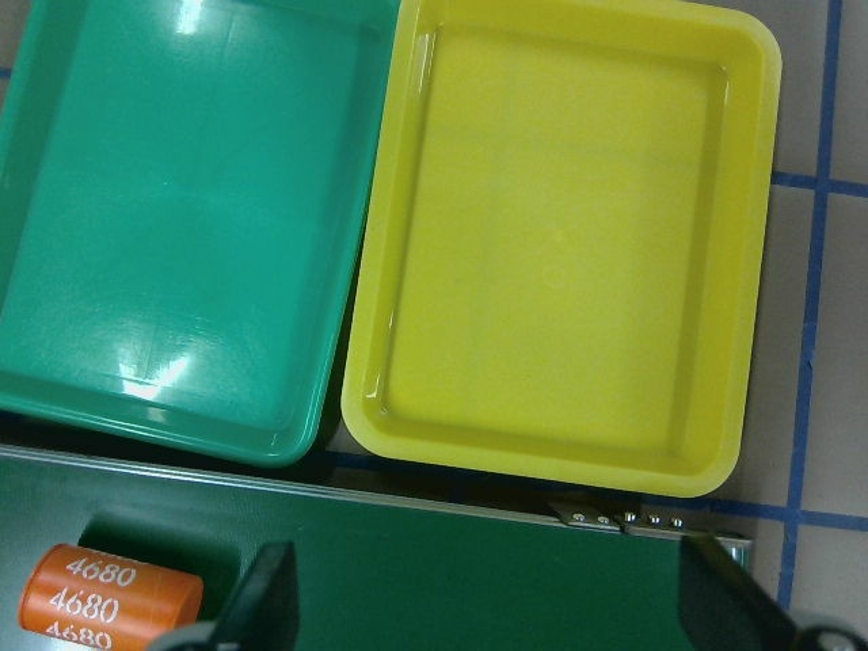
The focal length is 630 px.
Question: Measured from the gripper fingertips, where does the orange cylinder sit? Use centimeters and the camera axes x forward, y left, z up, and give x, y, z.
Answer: (18.0, 19.5, -9.1)

